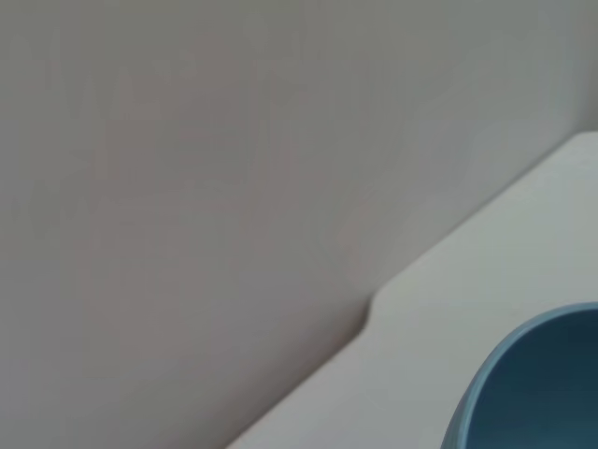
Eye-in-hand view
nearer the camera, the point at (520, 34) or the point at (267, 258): The point at (267, 258)
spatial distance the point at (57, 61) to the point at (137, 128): 2 inches
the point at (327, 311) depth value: 17 inches
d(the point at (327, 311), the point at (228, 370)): 4 inches
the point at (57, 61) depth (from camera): 10 inches
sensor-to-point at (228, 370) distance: 15 inches
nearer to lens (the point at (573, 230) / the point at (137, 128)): The point at (137, 128)
